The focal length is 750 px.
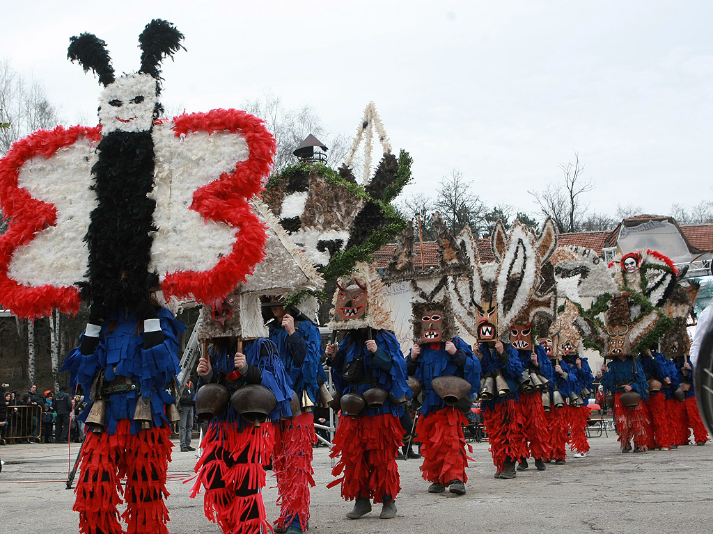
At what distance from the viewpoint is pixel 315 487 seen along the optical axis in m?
8.66

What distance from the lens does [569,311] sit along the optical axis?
12.9 m

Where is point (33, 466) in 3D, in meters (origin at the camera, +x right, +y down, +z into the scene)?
(-5.40, 3.34, 12.62)

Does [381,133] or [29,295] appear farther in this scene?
[381,133]

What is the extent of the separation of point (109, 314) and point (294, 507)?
6.76ft

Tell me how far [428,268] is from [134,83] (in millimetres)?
3575

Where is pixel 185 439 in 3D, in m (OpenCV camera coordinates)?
(-3.22, 3.24, 14.20)

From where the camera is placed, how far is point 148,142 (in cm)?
500

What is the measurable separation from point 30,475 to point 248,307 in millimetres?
7298

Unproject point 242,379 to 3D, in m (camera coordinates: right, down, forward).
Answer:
(-0.77, 0.76, 5.11)

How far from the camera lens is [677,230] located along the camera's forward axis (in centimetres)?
3559

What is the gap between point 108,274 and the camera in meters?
4.83

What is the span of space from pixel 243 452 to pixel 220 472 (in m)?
0.20

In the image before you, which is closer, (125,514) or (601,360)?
(125,514)

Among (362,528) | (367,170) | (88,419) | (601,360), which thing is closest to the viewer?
(88,419)

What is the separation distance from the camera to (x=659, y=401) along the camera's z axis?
1291 centimetres

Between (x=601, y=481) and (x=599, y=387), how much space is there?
17.3 meters

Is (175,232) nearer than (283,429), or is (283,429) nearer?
(175,232)

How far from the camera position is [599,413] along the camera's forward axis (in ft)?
92.6

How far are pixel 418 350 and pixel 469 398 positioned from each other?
727 mm

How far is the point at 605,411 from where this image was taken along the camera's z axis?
27.0 metres

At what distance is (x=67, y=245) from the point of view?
4996mm

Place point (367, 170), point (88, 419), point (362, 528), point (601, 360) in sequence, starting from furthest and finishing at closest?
point (601, 360)
point (367, 170)
point (362, 528)
point (88, 419)
